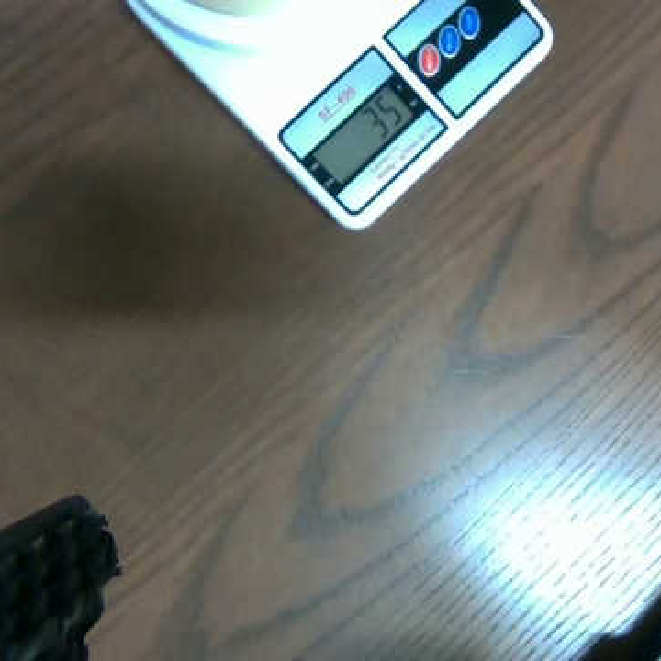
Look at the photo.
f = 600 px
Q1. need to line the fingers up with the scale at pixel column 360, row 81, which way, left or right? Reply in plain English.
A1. The scale at pixel column 360, row 81 is positioned to the gripper's left.

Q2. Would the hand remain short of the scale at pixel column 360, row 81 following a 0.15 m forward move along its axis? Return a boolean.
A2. true

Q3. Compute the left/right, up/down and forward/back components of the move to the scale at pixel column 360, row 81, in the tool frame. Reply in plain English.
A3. The fingertips will meet the scale at pixel column 360, row 81 after a gripper-frame move of 0.019 m left, 0.054 m up and 0.250 m forward.

